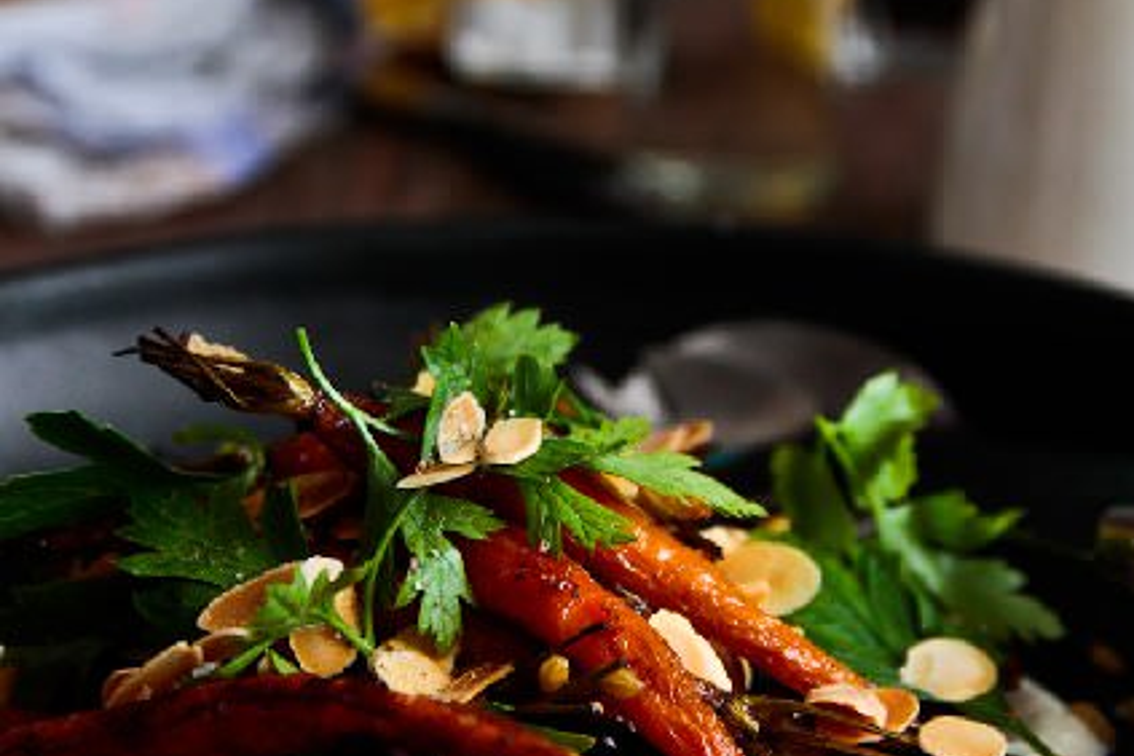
Depth reading at the charred carrot seen at (687, 749) in mm? Around 452 mm.
Quick check: how far is the charred carrot seen at (687, 749) from the flat leaf parsley seen at (896, 542) in mm? The distance is about 93 mm.
